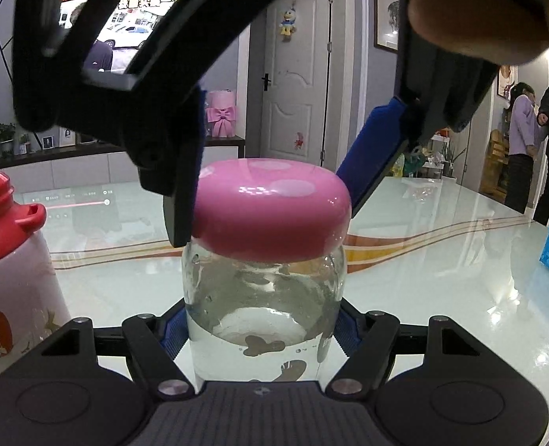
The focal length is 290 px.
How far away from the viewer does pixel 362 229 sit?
15.57 inches

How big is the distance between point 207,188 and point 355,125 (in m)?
2.238

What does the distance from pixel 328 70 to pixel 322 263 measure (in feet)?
7.793

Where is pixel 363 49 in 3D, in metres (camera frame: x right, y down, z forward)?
(0.694, -1.330, 1.904)

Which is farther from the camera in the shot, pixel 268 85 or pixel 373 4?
pixel 268 85

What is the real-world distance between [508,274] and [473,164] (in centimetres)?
315.5

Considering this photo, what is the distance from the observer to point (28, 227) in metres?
0.086

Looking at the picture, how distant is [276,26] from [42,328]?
2.973m

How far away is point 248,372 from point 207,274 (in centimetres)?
4.3

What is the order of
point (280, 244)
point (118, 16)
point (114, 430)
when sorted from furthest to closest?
point (118, 16), point (280, 244), point (114, 430)

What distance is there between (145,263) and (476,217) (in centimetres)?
58.2

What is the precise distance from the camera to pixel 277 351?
0.099 m

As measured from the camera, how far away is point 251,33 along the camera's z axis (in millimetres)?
2385

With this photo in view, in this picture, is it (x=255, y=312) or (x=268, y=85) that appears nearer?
(x=255, y=312)

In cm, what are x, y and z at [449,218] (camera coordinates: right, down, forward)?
(32.0, -0.8, 47.1)

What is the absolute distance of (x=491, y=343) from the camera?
0.188 metres

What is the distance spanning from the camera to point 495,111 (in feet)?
8.077

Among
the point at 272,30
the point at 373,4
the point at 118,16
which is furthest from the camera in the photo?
the point at 272,30

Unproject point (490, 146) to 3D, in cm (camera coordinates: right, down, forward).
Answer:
(242.4, -85.3, 256.1)

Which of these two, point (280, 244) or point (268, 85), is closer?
point (280, 244)

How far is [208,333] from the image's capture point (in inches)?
3.97

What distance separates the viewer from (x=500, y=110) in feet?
8.173

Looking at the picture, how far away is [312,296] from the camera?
9.8 centimetres
